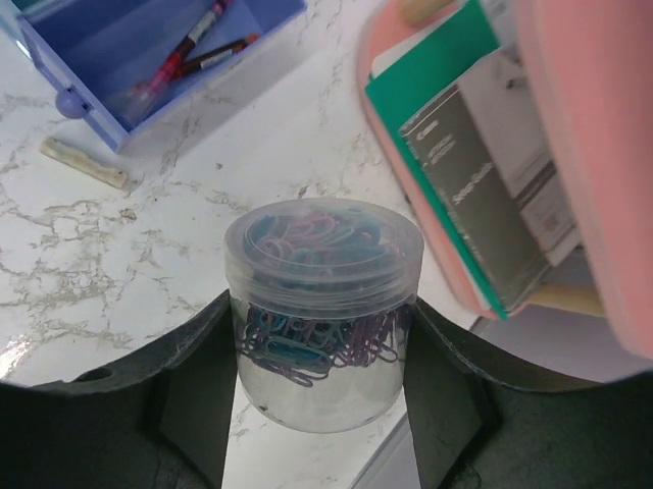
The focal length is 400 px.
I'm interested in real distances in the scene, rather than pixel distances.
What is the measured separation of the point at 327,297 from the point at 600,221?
26.9 centimetres

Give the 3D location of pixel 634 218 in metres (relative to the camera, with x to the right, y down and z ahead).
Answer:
(0.237, -0.020, 0.302)

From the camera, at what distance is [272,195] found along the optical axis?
0.363 metres

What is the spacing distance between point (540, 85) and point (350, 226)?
20.4 centimetres

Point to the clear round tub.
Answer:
(321, 245)

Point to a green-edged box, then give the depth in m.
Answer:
(459, 152), 0.417 m

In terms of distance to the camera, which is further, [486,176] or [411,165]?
[486,176]

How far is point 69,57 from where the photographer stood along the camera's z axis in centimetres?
27.8

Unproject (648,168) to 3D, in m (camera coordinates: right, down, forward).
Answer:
(0.253, -0.060, 0.308)

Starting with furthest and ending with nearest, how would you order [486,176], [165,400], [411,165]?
[486,176]
[411,165]
[165,400]

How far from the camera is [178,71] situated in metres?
0.303

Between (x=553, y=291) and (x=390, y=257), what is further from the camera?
(x=553, y=291)

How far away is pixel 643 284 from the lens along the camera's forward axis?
0.317 metres

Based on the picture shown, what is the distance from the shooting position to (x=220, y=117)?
0.336 metres

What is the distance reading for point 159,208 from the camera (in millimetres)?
316

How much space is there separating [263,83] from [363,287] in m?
0.305

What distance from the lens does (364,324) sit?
101 mm

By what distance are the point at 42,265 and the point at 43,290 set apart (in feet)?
0.060

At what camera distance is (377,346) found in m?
0.106
